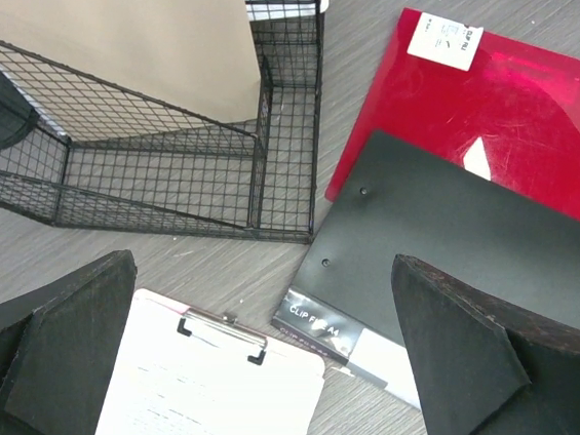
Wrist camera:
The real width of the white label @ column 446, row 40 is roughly 72 mm.
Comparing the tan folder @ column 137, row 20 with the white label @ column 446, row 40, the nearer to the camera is the tan folder.
